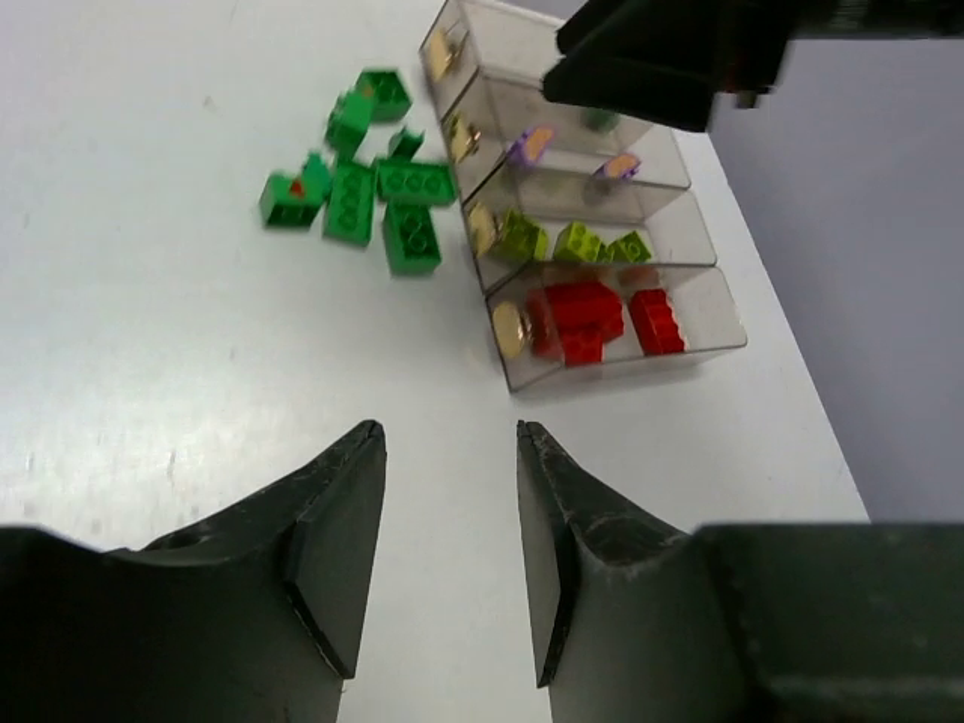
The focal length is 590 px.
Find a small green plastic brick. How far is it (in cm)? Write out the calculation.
Location: (413, 252)
Edges: (405, 204), (416, 274)
Apparent size = sqrt((416 - 405)^2 + (274 - 204)^2) = 71 px
Real size: about 5.4 cm
Depth = focal length * real size / apparent size = 590 * 5.4 / 71 = 44.9 cm
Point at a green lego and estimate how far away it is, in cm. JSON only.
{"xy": [383, 86], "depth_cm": 45.2}
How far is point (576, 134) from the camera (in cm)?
56.2
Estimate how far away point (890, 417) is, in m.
0.654
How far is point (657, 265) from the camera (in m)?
0.490
